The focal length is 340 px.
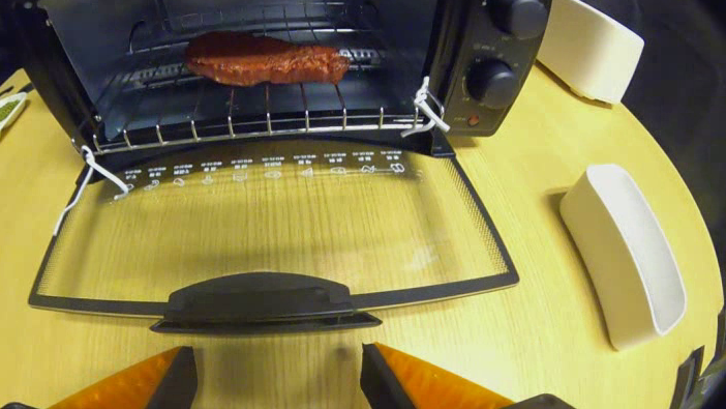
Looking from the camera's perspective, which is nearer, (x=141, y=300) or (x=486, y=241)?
(x=141, y=300)

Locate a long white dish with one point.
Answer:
(626, 256)

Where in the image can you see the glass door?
(274,230)

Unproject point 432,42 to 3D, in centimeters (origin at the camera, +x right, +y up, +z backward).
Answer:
(4.7, 10.6, -17.5)

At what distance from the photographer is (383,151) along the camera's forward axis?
24.5cm

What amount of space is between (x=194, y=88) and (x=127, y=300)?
19.2 cm

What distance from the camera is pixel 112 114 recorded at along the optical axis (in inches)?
7.38

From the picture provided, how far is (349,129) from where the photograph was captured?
8.20 inches

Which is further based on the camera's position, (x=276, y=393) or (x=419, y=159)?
(x=419, y=159)

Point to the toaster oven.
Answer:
[279,37]

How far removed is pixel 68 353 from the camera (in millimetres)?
122

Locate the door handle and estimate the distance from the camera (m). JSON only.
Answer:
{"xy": [261, 299], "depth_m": 0.159}

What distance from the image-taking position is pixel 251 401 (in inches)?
5.28

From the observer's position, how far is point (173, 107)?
0.222 m

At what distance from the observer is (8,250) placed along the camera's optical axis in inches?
5.81

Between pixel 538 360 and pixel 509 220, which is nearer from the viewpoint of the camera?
pixel 538 360

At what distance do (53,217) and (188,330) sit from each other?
0.156 m

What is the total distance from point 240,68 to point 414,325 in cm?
18.6

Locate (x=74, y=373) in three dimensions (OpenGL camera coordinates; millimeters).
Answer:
(-155, -113, -115)

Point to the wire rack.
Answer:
[243,116]

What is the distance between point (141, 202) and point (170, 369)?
14.4 cm

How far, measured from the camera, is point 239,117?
0.618ft
